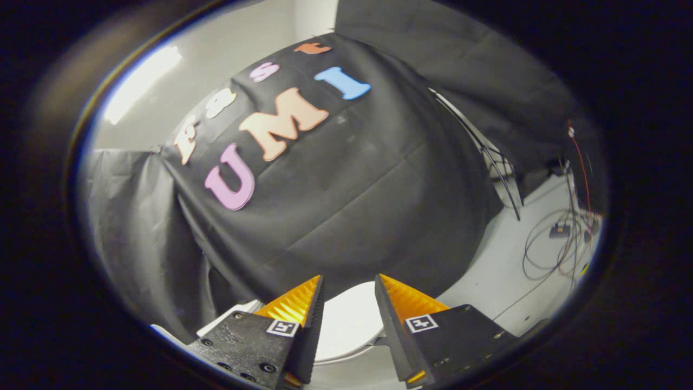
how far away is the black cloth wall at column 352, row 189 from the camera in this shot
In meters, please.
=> 0.692 m
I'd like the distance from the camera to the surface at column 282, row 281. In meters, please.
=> 0.694 m
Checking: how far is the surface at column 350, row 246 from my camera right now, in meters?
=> 0.688 m
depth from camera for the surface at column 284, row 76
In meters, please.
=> 0.738 m
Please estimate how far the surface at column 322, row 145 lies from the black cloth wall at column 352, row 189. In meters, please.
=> 0.253 m
